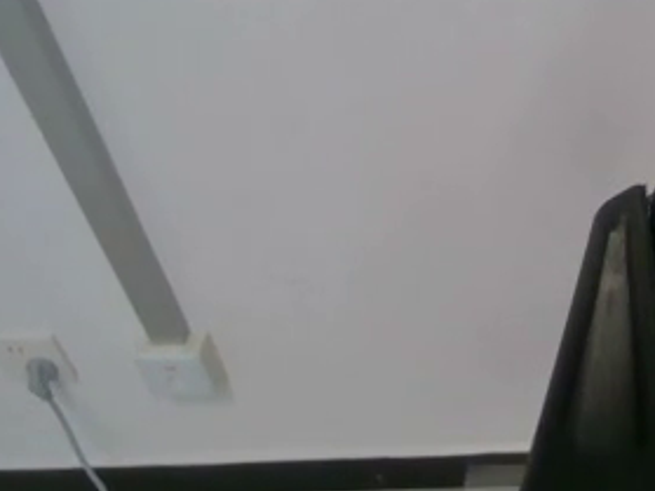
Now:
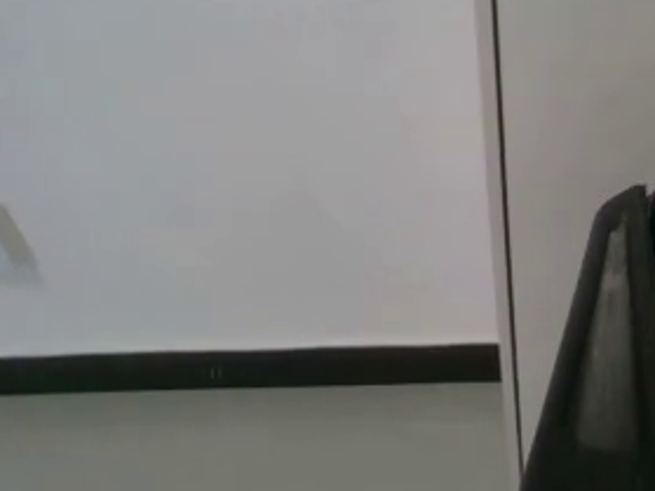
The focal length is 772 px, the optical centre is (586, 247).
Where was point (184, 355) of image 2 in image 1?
[359, 462]
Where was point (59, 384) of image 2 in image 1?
[234, 487]
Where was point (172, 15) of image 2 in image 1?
[410, 171]
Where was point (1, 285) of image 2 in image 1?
[194, 403]
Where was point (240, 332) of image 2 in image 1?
[417, 440]
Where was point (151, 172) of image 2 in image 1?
[360, 306]
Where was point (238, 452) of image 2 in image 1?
out of view
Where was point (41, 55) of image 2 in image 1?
[276, 207]
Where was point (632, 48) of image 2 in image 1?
out of view
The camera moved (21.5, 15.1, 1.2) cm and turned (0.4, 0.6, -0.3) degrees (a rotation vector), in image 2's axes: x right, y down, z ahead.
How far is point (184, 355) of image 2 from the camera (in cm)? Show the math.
Match in image 1: (359, 462)
Lens distortion: small
Without the rotation = (359, 462) rotated by (-0.4, -0.6, 0.3) degrees = (349, 467)
Disparity in x = 349 - 184 = 165 px
Pixels from centre = 349 - 586 = -237 px
Depth = (focal length · move right - pixels from centre · move ahead) / disparity = (772 · 21.5 - (-237) · 1.2) / 165 = (16598 - (-284.4)) / 165 = 16882.4 / 165 = 102.3 cm
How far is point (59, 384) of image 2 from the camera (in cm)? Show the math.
Match in image 1: (234, 487)
Lens distortion: small
Without the rotation = (234, 487) rotated by (-0.4, -0.6, 0.3) degrees = (222, 492)
Disparity in x = 222 - 59 = 163 px
Pixels from centre = 222 - 586 = -364 px
Depth = (focal length · move right - pixels from centre · move ahead) / disparity = (772 · 21.5 - (-364) · 1.2) / 163 = (16598 - (-436.8)) / 163 = 17034.8 / 163 = 104.5 cm
